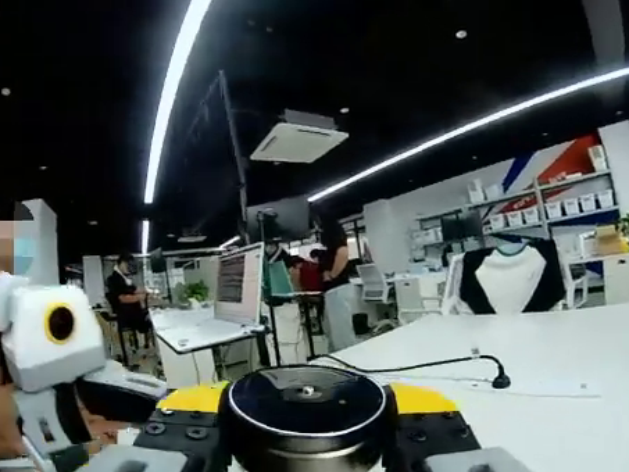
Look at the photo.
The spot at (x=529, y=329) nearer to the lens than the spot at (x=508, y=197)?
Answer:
yes
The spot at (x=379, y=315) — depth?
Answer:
4.20 meters
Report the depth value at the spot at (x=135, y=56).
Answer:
1.83 meters
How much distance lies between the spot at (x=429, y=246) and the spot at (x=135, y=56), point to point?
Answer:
5.62 meters
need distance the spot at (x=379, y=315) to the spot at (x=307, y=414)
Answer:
4.38 meters
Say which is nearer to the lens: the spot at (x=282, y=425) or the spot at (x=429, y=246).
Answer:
the spot at (x=282, y=425)
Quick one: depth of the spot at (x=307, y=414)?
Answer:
0.08 meters
